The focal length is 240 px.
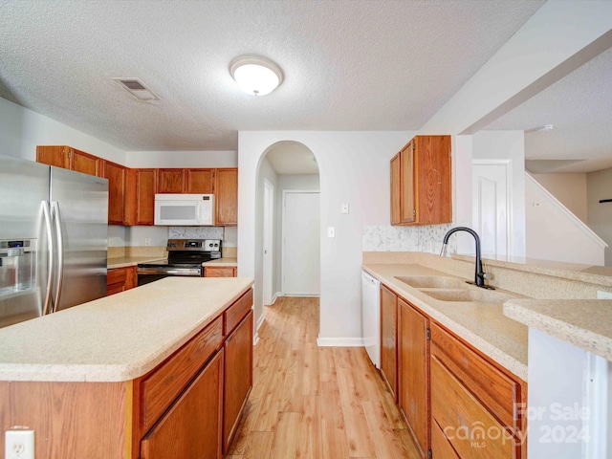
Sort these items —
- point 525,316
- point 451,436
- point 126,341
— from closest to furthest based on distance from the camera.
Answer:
1. point 525,316
2. point 126,341
3. point 451,436

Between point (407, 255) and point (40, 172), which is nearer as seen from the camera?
point (40, 172)

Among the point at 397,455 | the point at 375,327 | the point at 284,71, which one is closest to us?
the point at 397,455

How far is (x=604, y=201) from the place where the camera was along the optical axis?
4.06 m

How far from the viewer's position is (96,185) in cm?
226

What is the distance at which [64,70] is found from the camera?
1.69 metres

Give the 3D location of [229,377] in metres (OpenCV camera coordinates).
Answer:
(-0.39, 0.75, 1.20)

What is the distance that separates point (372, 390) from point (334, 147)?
2.33 meters

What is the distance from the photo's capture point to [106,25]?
132 centimetres

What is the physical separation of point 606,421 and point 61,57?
284cm

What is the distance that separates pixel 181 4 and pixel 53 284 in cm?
214

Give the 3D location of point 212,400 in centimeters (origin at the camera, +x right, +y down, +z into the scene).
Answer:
(-40, 74, 103)

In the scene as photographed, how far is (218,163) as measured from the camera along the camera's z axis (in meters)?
3.41

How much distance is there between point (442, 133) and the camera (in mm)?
2131

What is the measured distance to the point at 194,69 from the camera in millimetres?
1667

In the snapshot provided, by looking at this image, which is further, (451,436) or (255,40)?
(255,40)

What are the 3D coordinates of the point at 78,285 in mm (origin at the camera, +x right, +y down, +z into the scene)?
(-1942, 478, 2037)

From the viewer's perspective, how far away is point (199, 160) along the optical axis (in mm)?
3406

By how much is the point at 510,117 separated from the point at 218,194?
332cm

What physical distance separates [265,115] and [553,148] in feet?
12.3

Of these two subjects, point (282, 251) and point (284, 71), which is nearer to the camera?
point (284, 71)

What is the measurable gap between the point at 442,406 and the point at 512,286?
0.79 m

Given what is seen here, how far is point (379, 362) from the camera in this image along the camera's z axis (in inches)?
75.1
